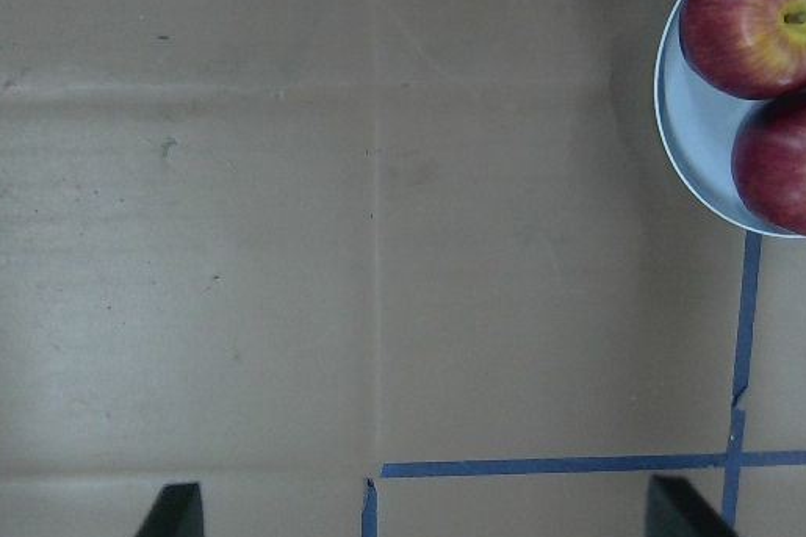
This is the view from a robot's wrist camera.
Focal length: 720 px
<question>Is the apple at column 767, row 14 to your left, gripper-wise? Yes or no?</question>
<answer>No</answer>
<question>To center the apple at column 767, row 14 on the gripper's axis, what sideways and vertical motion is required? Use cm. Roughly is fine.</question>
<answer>right by 18, then up by 15</answer>
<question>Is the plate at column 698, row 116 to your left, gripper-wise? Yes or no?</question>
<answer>No</answer>
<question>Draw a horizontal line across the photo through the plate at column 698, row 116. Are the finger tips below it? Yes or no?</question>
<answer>Yes</answer>
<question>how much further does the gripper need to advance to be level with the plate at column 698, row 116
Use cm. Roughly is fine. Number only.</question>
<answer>27</answer>
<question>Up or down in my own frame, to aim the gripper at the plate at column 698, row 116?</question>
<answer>up</answer>
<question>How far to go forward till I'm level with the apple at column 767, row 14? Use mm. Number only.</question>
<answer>205</answer>
